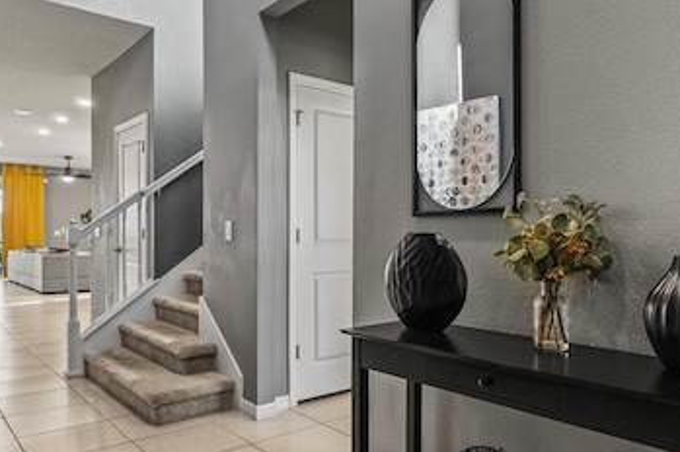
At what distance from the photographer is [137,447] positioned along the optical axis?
117 inches

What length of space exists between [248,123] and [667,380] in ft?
8.82

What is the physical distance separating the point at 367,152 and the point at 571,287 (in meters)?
1.16

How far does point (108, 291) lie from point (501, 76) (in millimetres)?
4956

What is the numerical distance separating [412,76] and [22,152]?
1189cm

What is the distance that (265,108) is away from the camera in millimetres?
3332

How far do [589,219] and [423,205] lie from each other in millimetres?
773

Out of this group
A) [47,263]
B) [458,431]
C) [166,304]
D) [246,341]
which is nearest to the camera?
[458,431]

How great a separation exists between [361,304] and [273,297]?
89 cm

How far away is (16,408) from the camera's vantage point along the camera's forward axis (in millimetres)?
3635

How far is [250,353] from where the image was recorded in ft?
11.2

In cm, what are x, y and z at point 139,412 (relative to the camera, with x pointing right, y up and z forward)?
(-118, -110, 343)

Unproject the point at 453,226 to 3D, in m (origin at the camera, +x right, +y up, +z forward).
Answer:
(0.44, 0.00, 2.16)

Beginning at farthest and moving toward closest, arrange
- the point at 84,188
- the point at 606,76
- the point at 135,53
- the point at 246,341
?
the point at 84,188 > the point at 135,53 > the point at 246,341 > the point at 606,76

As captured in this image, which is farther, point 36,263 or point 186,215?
point 36,263

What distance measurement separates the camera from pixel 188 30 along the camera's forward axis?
211 inches

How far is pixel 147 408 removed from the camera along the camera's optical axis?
333 centimetres

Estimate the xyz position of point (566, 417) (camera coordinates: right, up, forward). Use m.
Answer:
(0.57, -0.48, 1.37)

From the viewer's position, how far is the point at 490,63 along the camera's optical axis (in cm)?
198

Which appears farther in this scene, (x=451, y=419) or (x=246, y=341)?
(x=246, y=341)

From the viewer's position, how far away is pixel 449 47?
2.13m

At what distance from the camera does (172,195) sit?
5.17 m

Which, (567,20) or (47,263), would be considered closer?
(567,20)
